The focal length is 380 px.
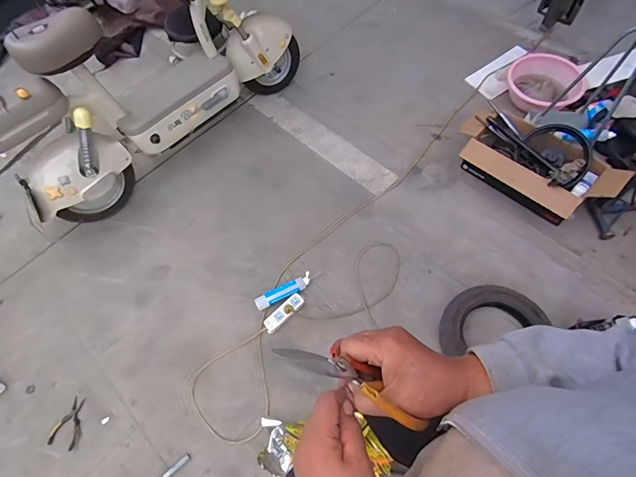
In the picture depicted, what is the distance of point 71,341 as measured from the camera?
1414 mm

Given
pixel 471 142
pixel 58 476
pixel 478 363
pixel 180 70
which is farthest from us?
pixel 180 70

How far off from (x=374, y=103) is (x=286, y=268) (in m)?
1.023

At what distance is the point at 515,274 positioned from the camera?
153.3 centimetres

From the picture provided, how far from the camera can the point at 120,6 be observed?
5.451ft

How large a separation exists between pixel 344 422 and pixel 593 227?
5.633ft

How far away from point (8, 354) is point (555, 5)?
3056 mm

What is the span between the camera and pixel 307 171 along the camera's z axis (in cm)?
170.8

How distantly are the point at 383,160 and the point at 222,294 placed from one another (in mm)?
1006

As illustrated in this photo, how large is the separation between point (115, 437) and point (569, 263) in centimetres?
181.0

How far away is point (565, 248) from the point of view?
1584mm

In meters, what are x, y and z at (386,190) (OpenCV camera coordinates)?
(0.310, -0.217, 1.711)

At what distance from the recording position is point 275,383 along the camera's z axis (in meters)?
1.344

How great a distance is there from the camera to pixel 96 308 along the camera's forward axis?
1472 millimetres

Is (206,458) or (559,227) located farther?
(559,227)

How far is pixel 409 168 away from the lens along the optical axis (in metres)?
1.837

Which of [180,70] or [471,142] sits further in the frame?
[180,70]

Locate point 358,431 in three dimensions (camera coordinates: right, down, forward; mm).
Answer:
(36, 173, 339)

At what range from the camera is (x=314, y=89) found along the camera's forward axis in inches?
80.90

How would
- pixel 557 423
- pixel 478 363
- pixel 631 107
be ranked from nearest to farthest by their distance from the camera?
pixel 557 423 → pixel 478 363 → pixel 631 107

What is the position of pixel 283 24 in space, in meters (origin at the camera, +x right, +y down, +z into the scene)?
(-0.163, -1.019, 1.808)

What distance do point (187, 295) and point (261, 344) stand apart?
1.172ft

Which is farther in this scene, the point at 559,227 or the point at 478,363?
the point at 559,227
